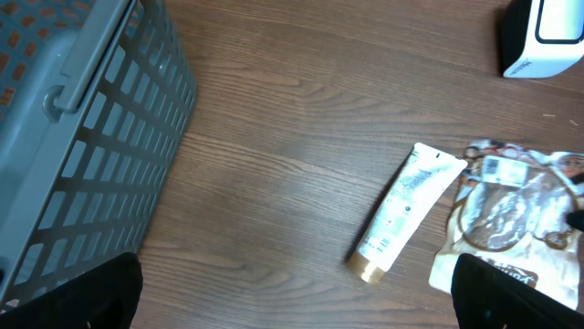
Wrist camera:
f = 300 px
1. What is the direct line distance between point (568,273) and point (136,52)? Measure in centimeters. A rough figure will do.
61 centimeters
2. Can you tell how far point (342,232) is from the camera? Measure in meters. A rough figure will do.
0.43 meters
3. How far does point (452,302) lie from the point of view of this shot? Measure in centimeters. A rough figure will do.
9 centimeters
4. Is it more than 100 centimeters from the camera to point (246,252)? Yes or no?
No
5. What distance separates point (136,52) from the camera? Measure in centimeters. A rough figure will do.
24 centimeters
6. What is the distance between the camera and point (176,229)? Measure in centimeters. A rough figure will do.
43 centimeters
